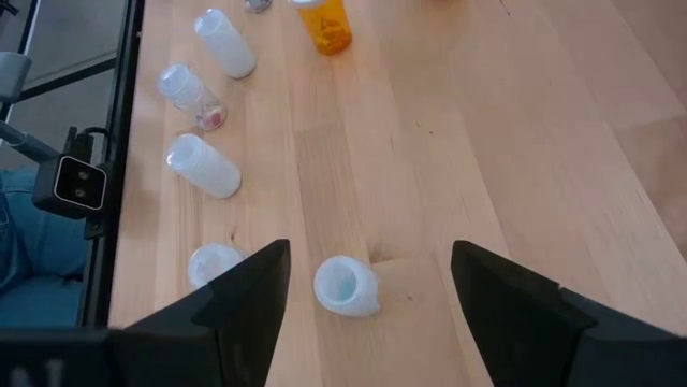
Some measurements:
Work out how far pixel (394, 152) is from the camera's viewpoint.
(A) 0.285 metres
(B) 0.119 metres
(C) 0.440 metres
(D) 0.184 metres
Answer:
(A) 0.285 metres
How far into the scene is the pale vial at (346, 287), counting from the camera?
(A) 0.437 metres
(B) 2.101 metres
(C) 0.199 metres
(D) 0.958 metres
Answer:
(C) 0.199 metres
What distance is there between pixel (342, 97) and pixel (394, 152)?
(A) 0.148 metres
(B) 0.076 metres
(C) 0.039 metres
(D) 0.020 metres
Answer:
(B) 0.076 metres
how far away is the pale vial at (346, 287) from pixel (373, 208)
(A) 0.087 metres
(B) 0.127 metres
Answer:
(A) 0.087 metres
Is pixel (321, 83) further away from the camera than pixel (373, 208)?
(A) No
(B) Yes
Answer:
(B) Yes
